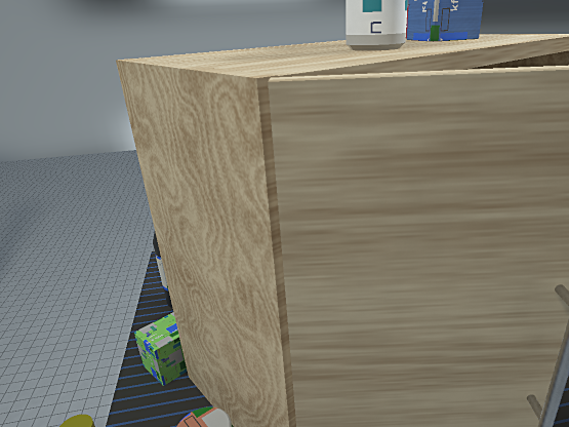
From the camera's viewpoint, the farther of the point at (x=189, y=326) and the point at (x=359, y=351) is the point at (x=189, y=326).
The estimated distance from the point at (x=372, y=170) to the point at (x=359, y=351) is seventeen centimetres.
The estimated distance from the point at (x=189, y=326) to the point at (x=378, y=117) is forty-three centimetres.
The point at (x=197, y=356) appears at a camera distance of sixty-two centimetres.
The point at (x=372, y=170) has a depth from the camera of thirty-one centimetres.
